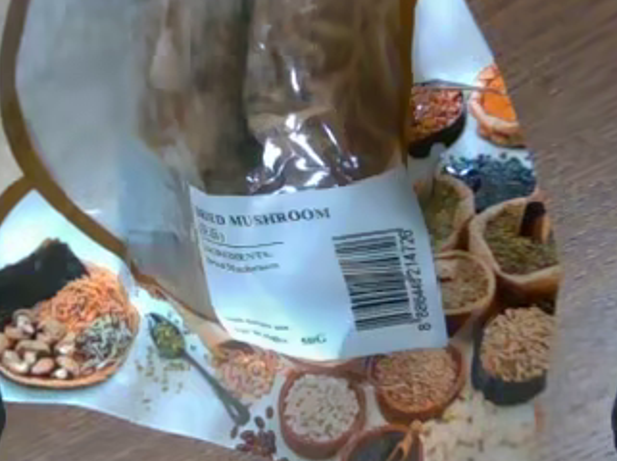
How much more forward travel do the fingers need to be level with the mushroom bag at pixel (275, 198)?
Roughly 2.8 cm.
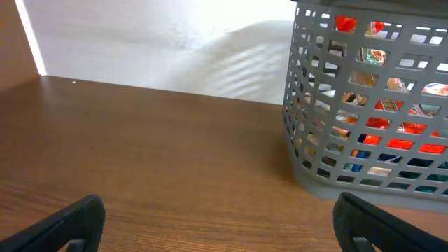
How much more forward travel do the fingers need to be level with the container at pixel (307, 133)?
Roughly 19.8 cm.
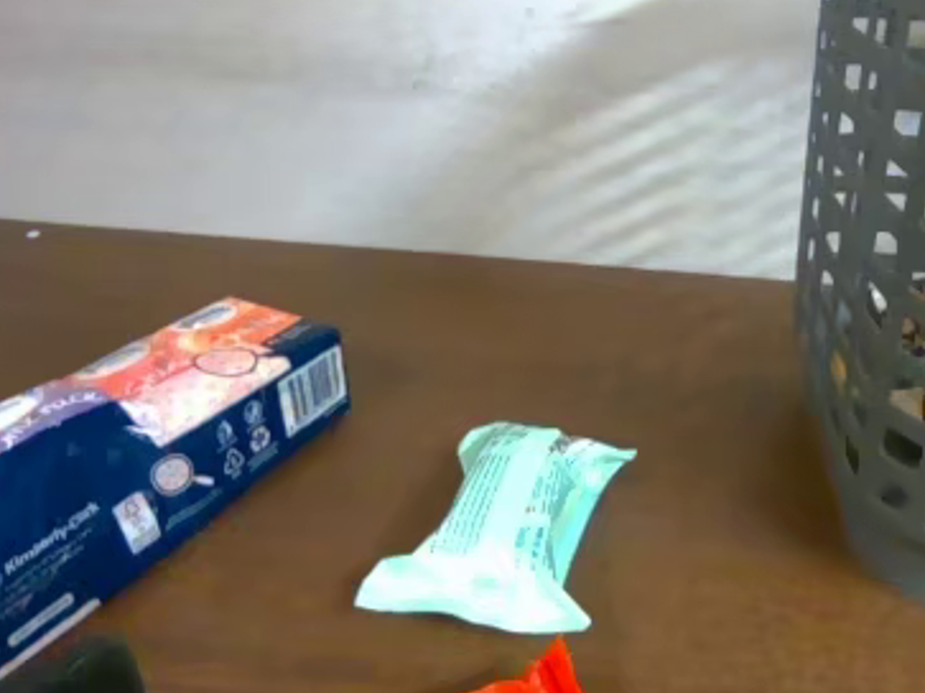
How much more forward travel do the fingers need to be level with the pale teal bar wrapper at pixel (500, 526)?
Roughly 18.6 cm.
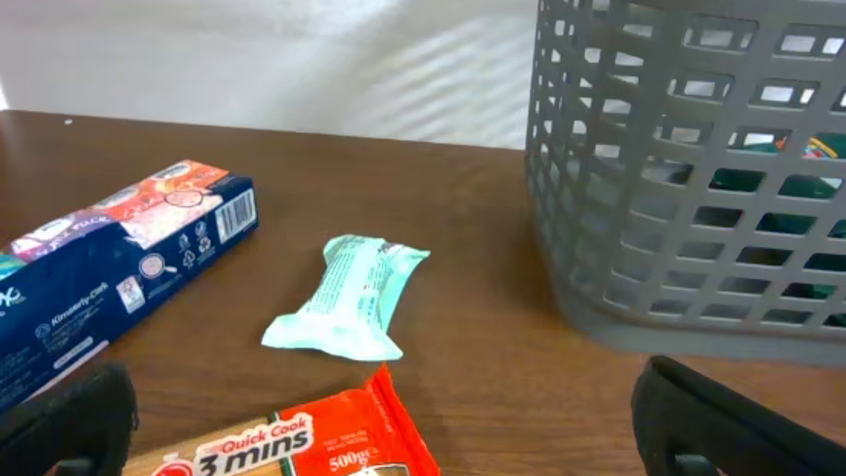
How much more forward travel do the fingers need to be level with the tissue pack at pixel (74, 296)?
Roughly 16.6 cm.
